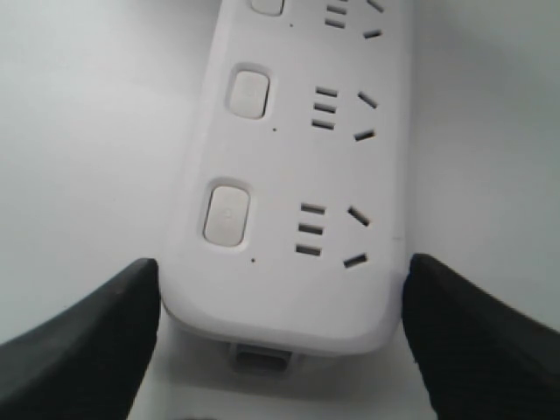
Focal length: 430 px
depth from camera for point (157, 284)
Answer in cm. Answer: 11.5 cm
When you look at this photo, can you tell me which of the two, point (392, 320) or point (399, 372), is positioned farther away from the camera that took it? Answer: point (399, 372)
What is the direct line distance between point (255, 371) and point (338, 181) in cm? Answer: 6.5 cm
